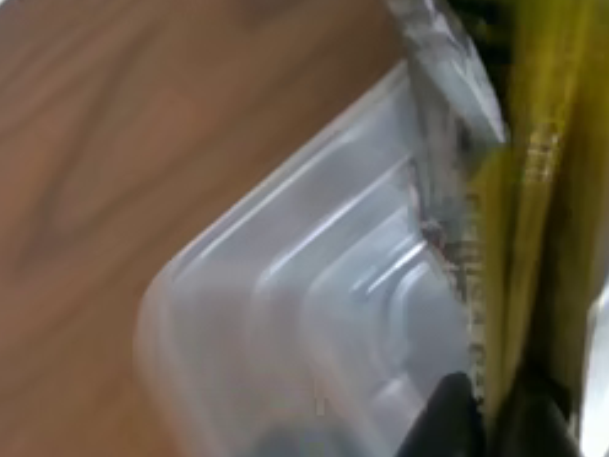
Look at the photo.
The surface at (318, 249) lies at roughly 302 mm from the camera.
As for the surface at (362, 283) and the surface at (67, 414), the farther away is the surface at (67, 414).
The z-distance from the camera to the surface at (55, 283) is 354 mm.
The surface at (114, 52) is at a depth of 356 mm.
Measured point to point, the surface at (67, 414) and the surface at (55, 283) are 52 mm apart.
